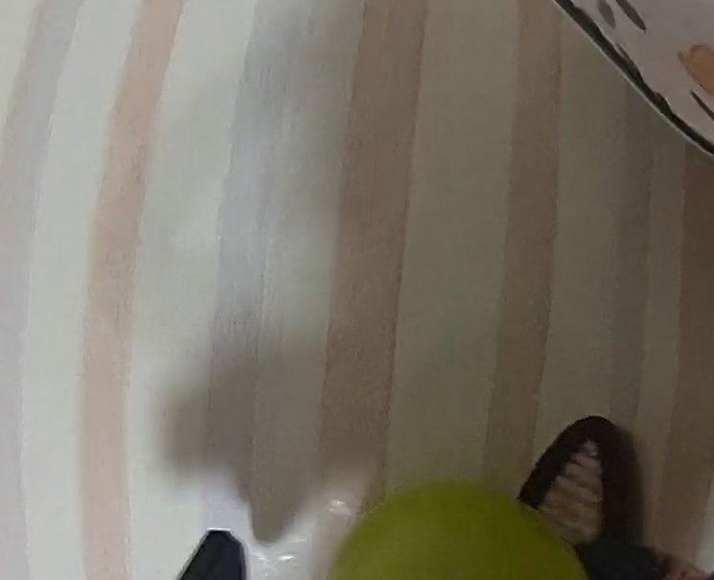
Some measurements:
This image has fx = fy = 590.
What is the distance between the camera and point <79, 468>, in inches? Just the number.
5.4

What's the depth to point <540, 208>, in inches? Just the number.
5.1

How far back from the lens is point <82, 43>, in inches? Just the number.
5.7

